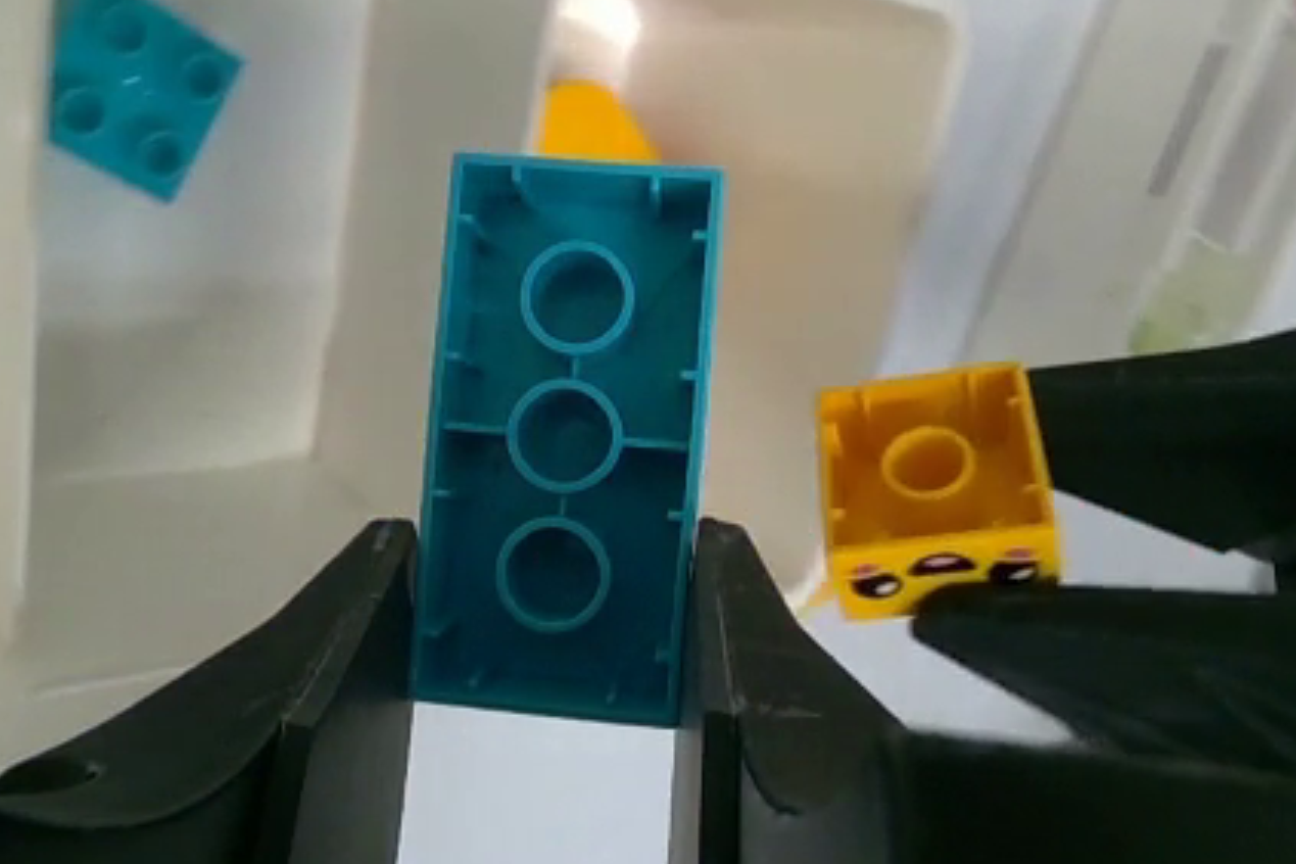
1. Width of the cyan lego seen at 568,424 please. [centimeters]
3.1
2. I'd like to know the width of the yellow lego seen at 936,464. [centimeters]
3.1
3. From end to end, how long is the cyan lego seen at 568,424 (centimeters)?
6.3
